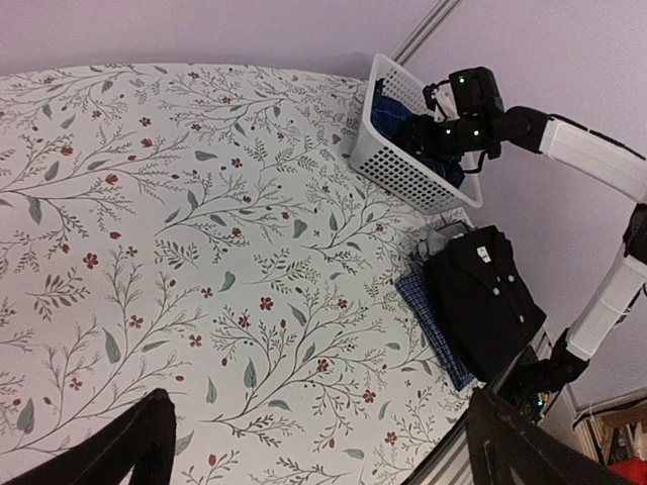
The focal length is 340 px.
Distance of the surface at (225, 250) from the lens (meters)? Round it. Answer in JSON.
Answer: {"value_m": 0.39}
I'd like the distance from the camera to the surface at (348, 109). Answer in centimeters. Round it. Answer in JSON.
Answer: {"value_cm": 68}
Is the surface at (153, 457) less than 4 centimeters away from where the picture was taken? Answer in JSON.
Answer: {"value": false}
